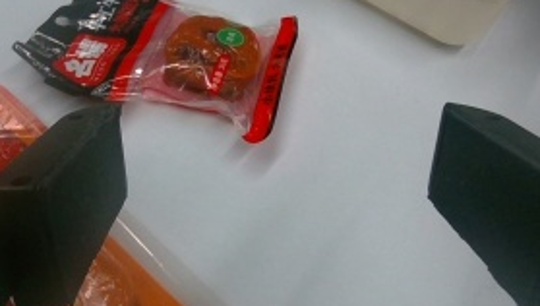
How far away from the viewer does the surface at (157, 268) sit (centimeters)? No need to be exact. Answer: 20
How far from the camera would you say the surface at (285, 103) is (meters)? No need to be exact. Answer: 0.27
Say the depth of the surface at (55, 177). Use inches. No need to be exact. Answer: 3
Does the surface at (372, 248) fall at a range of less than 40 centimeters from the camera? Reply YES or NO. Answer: YES
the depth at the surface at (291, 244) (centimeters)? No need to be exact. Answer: 21
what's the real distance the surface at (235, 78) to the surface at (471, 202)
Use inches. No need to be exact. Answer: 7
